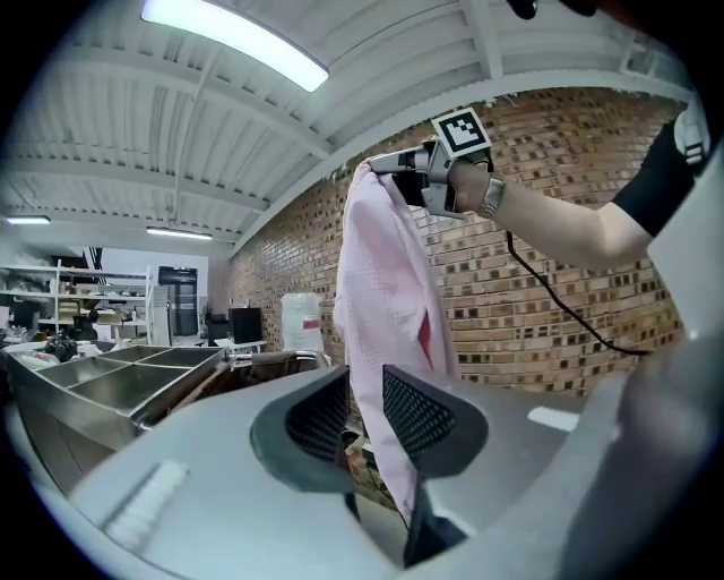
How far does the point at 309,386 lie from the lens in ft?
0.224

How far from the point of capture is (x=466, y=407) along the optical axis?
50 millimetres

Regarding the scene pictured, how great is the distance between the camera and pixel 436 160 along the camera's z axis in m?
0.192

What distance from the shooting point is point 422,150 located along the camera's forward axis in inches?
7.91

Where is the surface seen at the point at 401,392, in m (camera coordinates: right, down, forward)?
(0.019, 0.057, 0.080)

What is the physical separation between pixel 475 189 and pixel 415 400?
10.30 inches

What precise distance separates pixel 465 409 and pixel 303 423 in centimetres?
6.3

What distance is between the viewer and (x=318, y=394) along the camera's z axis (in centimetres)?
6.6

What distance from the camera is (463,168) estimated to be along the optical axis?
0.187 m

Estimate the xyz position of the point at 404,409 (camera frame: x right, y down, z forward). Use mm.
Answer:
(21, 66, 77)

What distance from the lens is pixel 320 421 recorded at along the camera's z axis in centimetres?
6.6

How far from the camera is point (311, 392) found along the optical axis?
64 mm

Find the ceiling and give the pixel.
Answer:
(136, 135)
